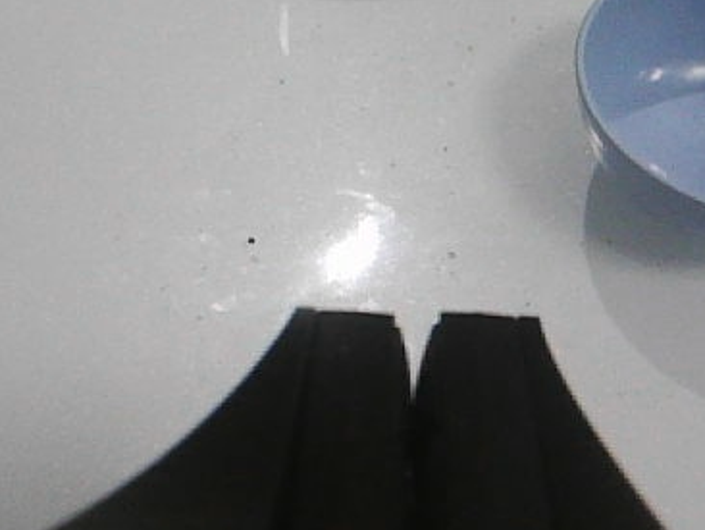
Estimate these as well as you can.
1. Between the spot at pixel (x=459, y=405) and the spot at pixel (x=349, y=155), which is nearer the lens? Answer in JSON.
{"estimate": "spot at pixel (x=459, y=405)"}
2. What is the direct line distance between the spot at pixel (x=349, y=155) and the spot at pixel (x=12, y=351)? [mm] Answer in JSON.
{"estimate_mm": 147}
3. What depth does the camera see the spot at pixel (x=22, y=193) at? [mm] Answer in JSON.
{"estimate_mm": 393}
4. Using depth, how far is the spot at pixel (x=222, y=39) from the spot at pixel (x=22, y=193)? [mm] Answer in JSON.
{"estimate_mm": 111}
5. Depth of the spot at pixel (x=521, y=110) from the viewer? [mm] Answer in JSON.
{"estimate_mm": 399}
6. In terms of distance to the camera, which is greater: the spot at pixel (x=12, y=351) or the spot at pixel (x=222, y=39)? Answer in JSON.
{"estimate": "spot at pixel (x=222, y=39)"}
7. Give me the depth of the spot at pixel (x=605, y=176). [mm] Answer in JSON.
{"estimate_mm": 379}
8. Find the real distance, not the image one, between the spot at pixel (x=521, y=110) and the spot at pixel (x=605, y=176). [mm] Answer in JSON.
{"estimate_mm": 48}
